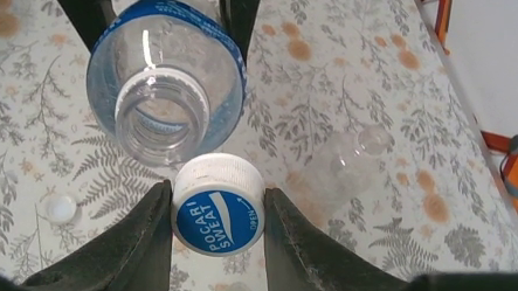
(1) If you removed whichever of the white bottle cap at 219,187 or the small white cap at 61,207 is further left in the image, which would remain?
Solution: the white bottle cap
(2) Moving straight from the camera at a steady speed, which of the white bottle cap at 219,187 or the small white cap at 61,207 would be reached sooner?
Solution: the white bottle cap
(3) Would the small white cap at 61,207 need a longer hook than the white bottle cap at 219,187 to pull it in to the camera?
Solution: yes
(4) Would light from a torch held at the small white cap at 61,207 have to travel right or left across the picture to reach the white bottle cap at 219,187?
Solution: right
